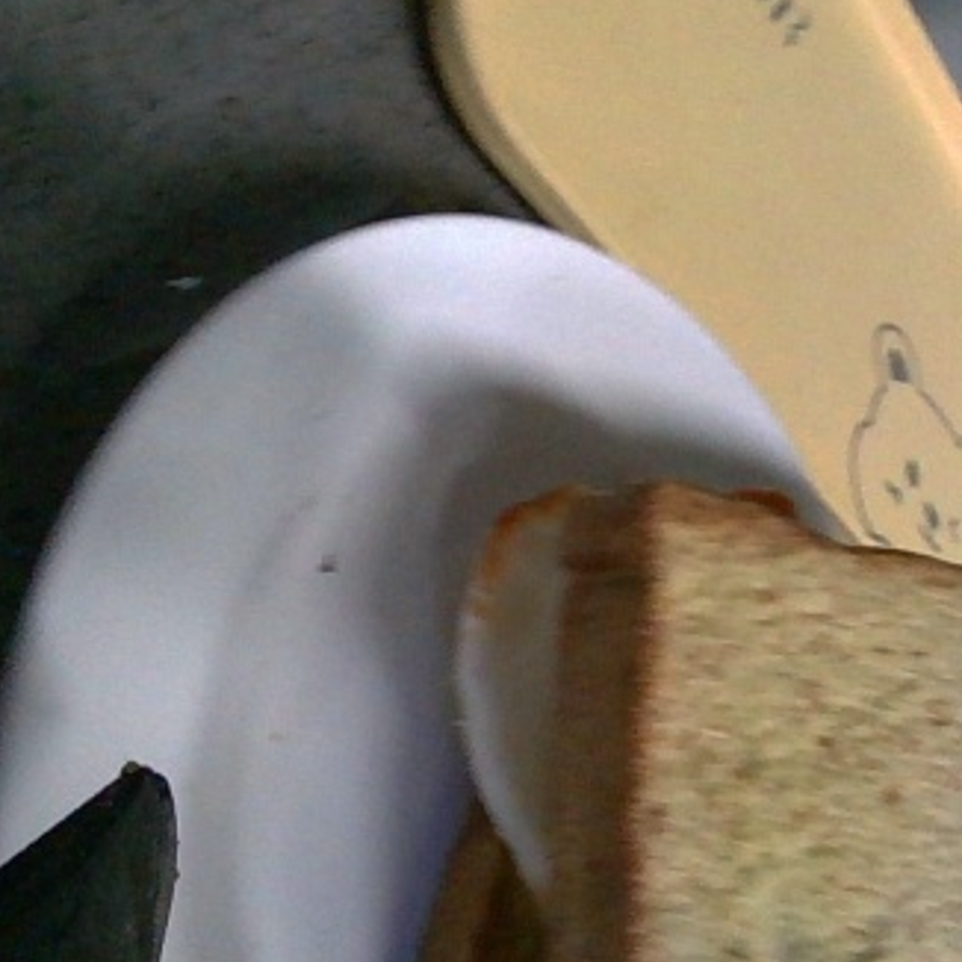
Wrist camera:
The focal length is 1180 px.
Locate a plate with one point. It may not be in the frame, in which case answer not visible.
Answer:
[255, 609]
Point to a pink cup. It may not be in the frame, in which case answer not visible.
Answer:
not visible
